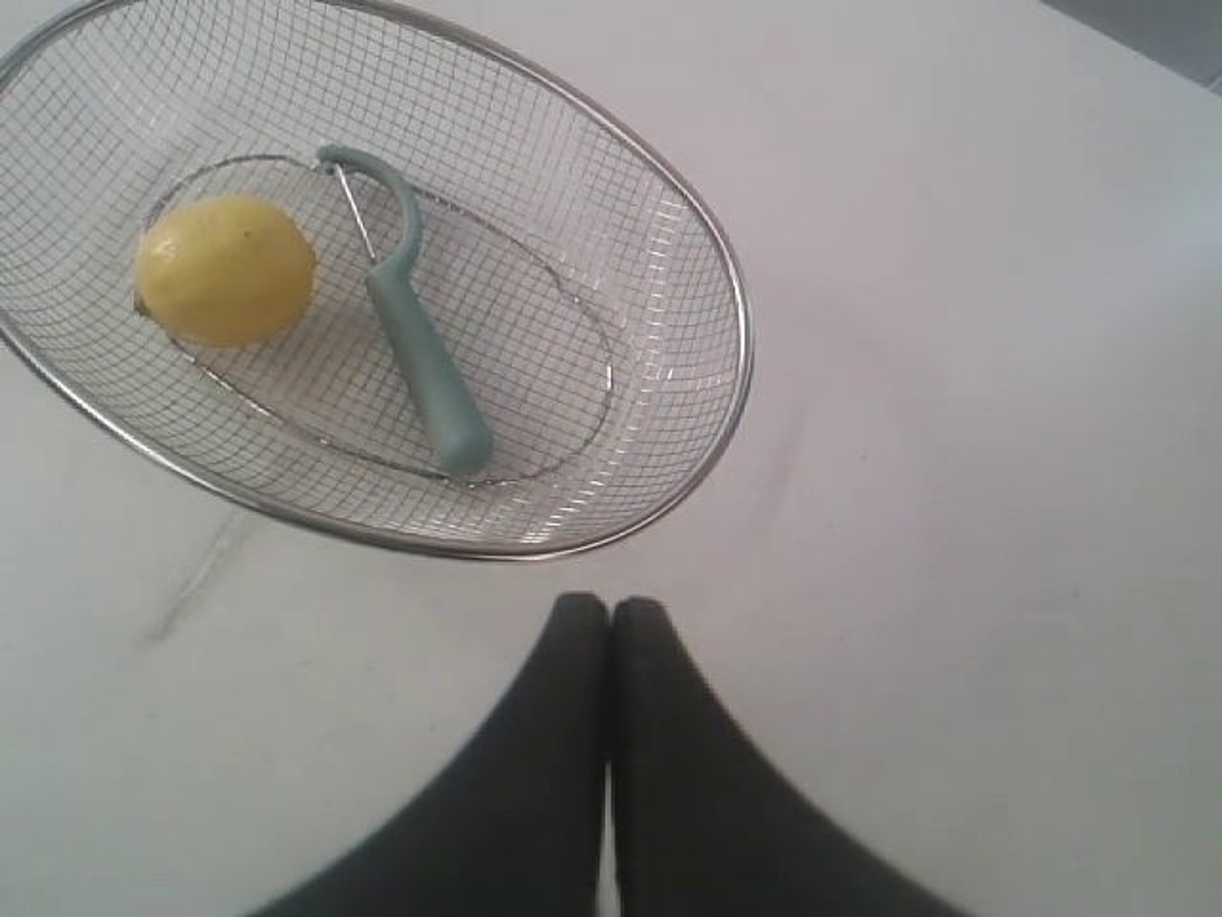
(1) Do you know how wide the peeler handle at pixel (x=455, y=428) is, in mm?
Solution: The peeler handle at pixel (x=455, y=428): about 20 millimetres.
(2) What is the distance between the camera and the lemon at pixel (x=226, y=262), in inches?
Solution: The camera is 13.9 inches from the lemon at pixel (x=226, y=262).
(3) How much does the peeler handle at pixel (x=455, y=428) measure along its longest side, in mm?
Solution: Best guess, 102 millimetres.
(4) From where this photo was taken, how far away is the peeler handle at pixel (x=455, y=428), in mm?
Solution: It's about 380 millimetres away.
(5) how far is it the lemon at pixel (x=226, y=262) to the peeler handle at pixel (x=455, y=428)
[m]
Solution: 0.105 metres or so.
